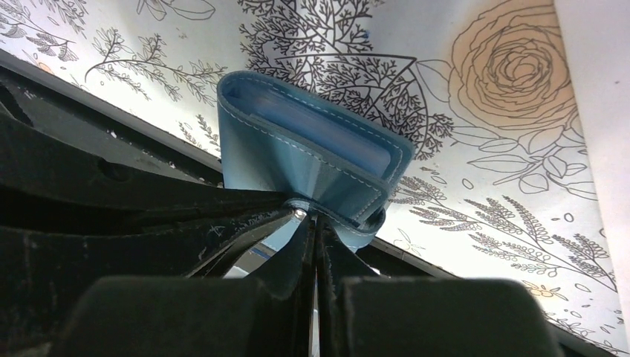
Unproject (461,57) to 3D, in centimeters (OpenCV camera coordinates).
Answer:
(4.0, -3.4, 8.8)

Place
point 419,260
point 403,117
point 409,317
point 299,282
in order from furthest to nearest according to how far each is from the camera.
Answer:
point 419,260
point 403,117
point 299,282
point 409,317

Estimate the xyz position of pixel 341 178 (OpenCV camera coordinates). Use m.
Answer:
(0.008, -0.001, 0.114)

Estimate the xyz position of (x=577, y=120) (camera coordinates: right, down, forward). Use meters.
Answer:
(0.071, -0.017, 0.086)

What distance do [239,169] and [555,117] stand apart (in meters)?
0.111

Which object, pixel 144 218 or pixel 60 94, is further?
pixel 60 94

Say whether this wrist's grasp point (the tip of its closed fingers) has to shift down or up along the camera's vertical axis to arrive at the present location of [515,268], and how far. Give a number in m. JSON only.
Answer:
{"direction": "down", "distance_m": 0.020}

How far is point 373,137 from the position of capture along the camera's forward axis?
0.362 ft

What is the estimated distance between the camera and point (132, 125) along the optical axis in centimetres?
20.6

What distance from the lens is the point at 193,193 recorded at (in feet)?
0.350

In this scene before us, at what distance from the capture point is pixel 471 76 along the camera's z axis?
0.297 feet

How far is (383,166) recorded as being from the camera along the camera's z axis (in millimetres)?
111

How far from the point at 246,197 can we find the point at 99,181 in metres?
0.052

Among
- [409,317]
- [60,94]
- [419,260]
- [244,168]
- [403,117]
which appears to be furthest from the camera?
[60,94]

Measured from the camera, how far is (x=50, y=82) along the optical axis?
0.209m

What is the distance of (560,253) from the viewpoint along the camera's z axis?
0.124m

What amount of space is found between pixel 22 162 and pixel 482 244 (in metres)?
0.154

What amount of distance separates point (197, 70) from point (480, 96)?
0.111m

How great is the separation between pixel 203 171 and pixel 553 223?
186 mm

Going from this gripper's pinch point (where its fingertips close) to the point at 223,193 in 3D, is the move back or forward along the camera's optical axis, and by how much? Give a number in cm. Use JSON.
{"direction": "back", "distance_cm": 3.2}

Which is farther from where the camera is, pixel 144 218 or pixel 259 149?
pixel 259 149

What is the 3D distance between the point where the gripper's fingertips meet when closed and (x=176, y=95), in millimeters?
92

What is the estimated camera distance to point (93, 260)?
2.53 inches

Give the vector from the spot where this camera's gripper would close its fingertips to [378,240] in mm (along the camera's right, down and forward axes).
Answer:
(34, 13, 26)

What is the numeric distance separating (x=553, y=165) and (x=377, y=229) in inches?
2.53

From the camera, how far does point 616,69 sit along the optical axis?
0.074m

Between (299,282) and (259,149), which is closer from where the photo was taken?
(299,282)
